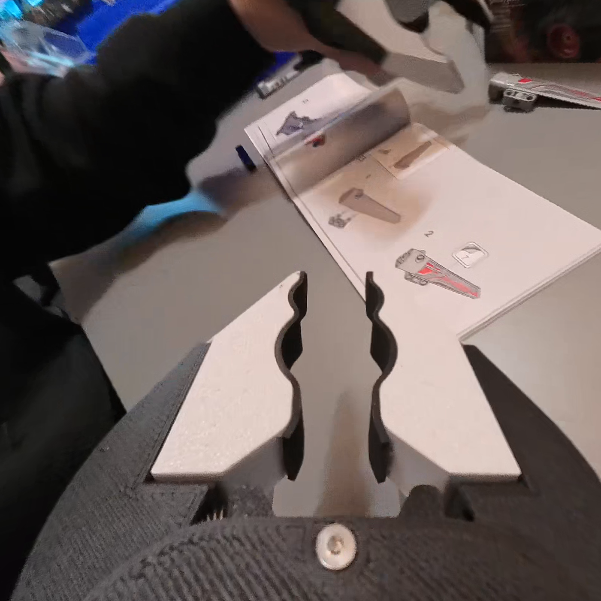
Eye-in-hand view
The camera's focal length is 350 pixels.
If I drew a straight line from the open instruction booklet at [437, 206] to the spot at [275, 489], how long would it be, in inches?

8.0 inches or so.

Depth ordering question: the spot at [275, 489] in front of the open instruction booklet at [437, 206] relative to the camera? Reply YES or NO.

YES

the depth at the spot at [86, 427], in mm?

Close to 242 millimetres.

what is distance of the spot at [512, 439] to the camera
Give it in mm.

The camera is 64 millimetres from the spot at [512, 439].

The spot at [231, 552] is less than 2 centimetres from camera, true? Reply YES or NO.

NO

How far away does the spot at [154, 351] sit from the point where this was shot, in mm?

It's 276 millimetres away.

